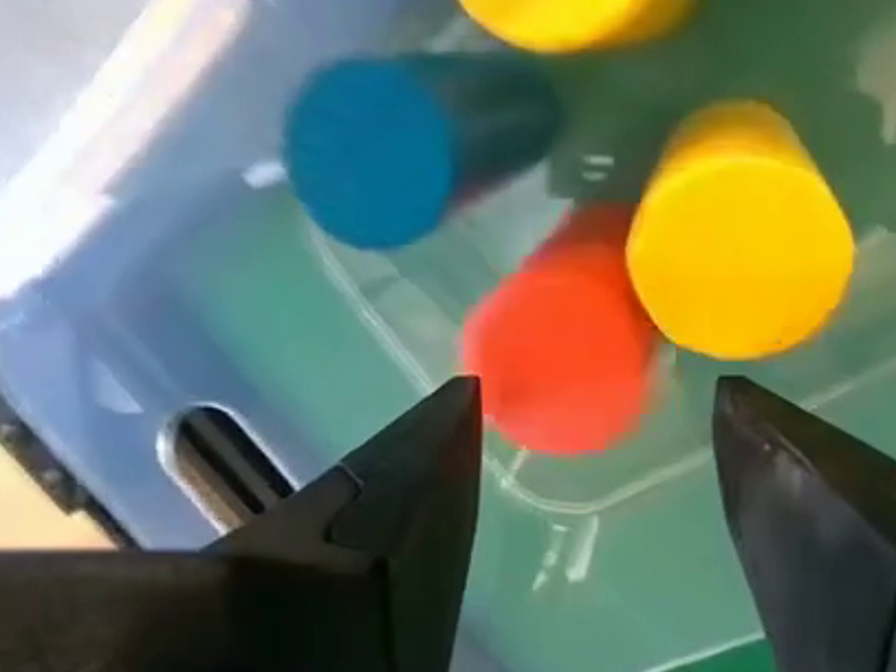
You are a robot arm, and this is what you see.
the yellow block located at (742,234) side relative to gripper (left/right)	Right
